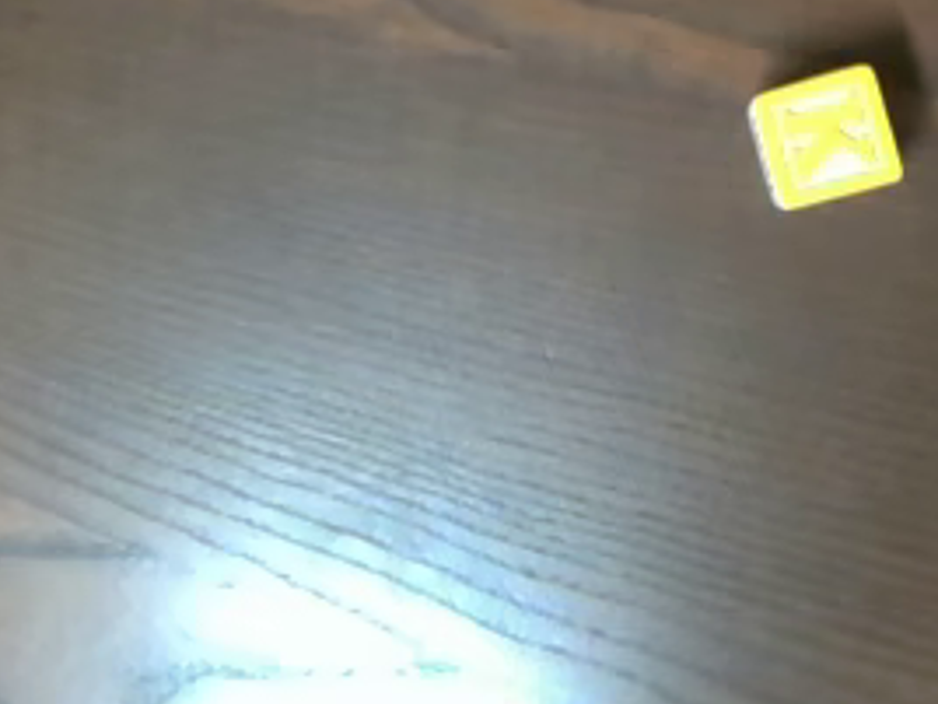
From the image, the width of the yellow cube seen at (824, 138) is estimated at 3.2cm.
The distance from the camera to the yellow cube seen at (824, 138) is 28.5cm.
